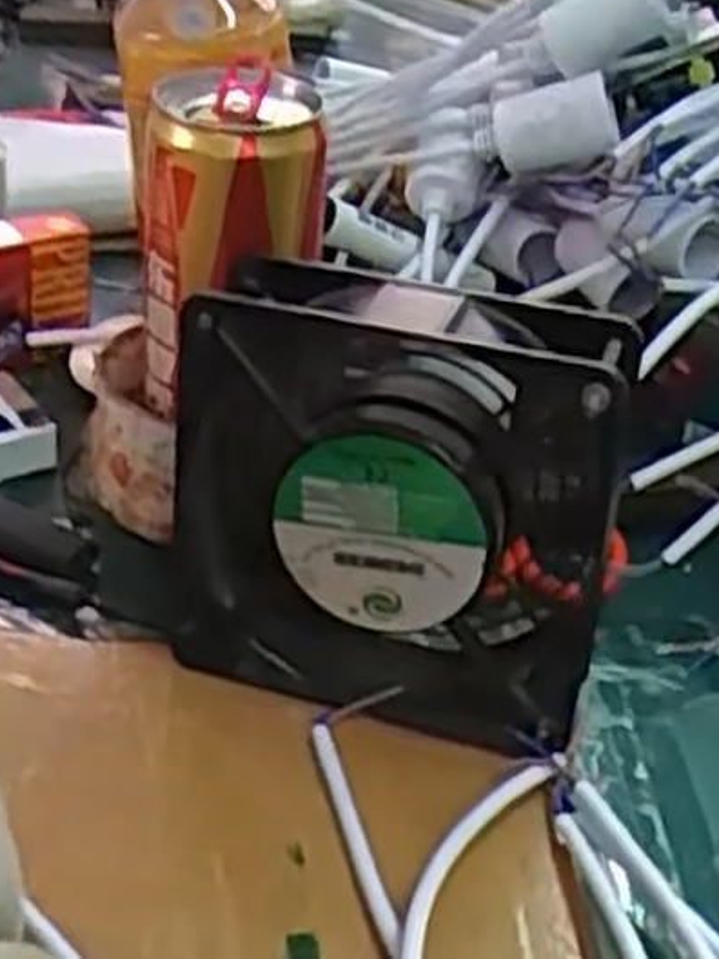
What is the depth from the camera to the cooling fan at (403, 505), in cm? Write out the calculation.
Edge pixels: (410, 280), (410, 727)
Actual size across the line of sight ≈ 12.5 cm
Size in the image = 727 − 280 = 447 px
Focal length ≈ 1420 px
Distance from the camera = focal length × actual size ÷ size in the image = 1420 × 12.5 ÷ 447 = 39.7 cm
